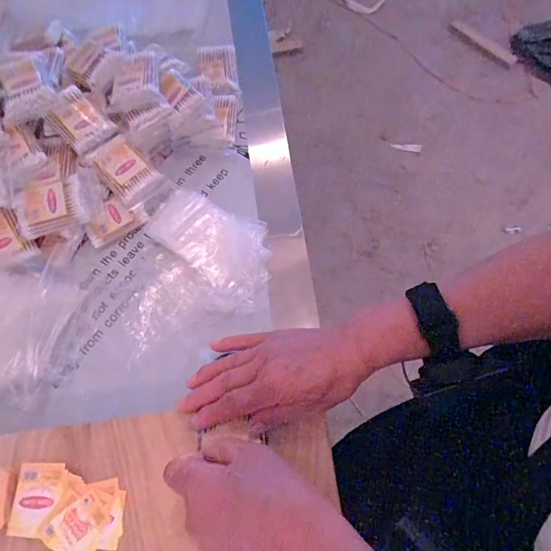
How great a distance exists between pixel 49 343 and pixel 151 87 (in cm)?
31.0

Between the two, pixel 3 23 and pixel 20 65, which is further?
pixel 3 23

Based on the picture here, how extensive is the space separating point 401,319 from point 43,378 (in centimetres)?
35.9

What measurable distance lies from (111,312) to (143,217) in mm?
116

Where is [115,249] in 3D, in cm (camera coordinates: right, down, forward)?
(-19.1, -3.1, 48.0)

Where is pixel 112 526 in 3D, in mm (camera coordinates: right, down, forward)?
(-133, 206, 329)

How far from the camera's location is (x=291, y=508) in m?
0.250

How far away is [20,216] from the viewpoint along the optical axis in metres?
0.434

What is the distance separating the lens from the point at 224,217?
18.03 inches

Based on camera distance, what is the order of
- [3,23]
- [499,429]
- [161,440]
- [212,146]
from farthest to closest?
[3,23] → [212,146] → [161,440] → [499,429]

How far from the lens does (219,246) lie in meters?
0.450

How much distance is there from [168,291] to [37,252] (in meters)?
0.154

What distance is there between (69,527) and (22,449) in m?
0.079

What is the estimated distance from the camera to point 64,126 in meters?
0.456

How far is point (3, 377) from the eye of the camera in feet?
1.326

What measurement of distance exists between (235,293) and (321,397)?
0.532 ft

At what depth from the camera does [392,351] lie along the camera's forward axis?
31.7 cm

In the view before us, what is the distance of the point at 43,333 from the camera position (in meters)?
0.423

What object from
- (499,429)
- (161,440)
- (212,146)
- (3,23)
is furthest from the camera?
(3,23)

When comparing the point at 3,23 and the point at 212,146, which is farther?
the point at 3,23

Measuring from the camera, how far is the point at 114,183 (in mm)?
466

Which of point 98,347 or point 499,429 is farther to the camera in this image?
point 98,347

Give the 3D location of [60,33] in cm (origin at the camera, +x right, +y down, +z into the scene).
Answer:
(-28.7, -32.3, 53.7)
